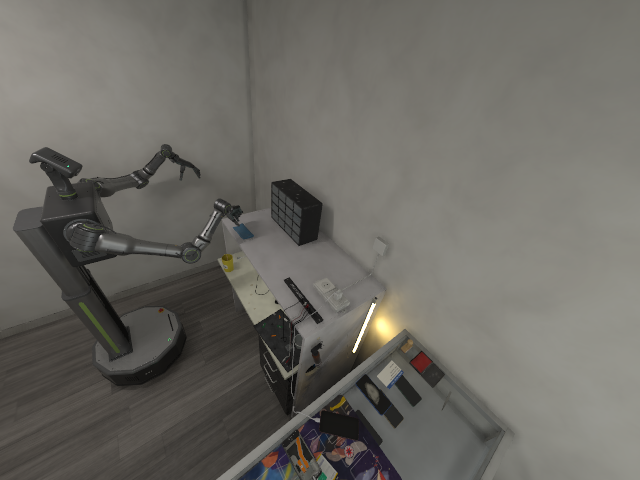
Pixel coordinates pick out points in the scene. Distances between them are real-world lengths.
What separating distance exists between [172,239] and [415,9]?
2.527 m

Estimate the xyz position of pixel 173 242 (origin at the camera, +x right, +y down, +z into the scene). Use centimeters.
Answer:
(-148.9, 2.5, 241.5)

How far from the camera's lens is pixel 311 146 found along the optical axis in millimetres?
1610

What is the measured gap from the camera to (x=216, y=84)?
74.72 inches

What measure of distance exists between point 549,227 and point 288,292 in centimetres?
110.7

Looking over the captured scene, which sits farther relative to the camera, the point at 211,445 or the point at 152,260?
the point at 152,260

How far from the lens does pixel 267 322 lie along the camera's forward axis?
1531 millimetres

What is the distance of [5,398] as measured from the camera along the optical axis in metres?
1.677

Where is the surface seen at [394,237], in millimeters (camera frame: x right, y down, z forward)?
(396, -13, 1265)

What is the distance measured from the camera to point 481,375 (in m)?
1.091

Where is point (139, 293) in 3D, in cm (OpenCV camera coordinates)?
(-187.8, 55.7, 247.2)

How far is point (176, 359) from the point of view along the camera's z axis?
1.950 meters

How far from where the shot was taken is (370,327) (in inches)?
65.58

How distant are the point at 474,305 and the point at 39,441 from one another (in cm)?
272.0

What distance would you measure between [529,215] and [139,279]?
120.03 inches

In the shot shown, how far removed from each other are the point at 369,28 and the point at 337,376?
2.203 meters

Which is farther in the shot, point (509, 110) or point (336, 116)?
point (336, 116)

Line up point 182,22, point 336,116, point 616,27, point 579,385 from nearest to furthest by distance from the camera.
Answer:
point 616,27
point 579,385
point 336,116
point 182,22

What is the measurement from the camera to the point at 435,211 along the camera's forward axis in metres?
1.041

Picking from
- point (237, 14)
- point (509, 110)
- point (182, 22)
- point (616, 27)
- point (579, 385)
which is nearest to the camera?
point (616, 27)

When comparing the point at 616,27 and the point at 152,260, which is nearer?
the point at 616,27

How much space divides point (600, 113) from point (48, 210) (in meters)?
2.021

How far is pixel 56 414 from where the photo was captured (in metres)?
1.644
